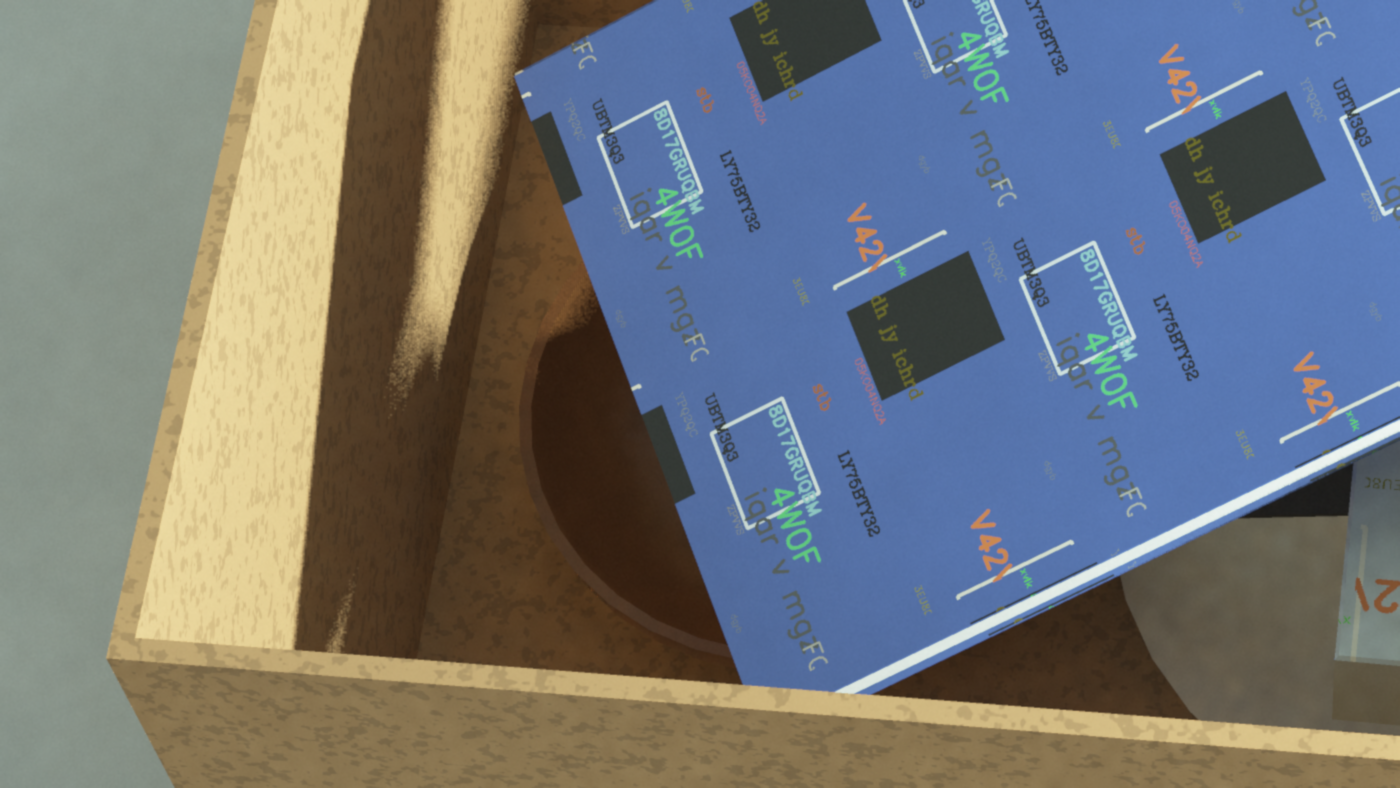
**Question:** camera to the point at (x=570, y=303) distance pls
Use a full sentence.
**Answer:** The point at (x=570, y=303) lies at roughly 117cm from the camera.

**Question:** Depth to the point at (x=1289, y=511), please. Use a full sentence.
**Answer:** The point at (x=1289, y=511) is at a depth of 107cm.

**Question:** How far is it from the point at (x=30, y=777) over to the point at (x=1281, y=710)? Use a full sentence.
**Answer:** Between the point at (x=30, y=777) and the point at (x=1281, y=710), the distance is 31cm.

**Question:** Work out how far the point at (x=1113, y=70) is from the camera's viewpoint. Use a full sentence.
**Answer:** The estimated depth of the point at (x=1113, y=70) from the camera is 100cm.

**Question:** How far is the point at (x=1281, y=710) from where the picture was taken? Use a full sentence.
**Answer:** Relative to the camera, the point at (x=1281, y=710) sits at a depth of 112cm.

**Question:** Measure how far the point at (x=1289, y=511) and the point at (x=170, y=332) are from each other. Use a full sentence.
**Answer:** The straight-line distance between the point at (x=1289, y=511) and the point at (x=170, y=332) is 32cm.

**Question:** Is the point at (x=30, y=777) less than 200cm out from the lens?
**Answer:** yes

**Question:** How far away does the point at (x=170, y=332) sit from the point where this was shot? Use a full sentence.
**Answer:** From the viewpoint of this photo, the point at (x=170, y=332) is 124cm away.

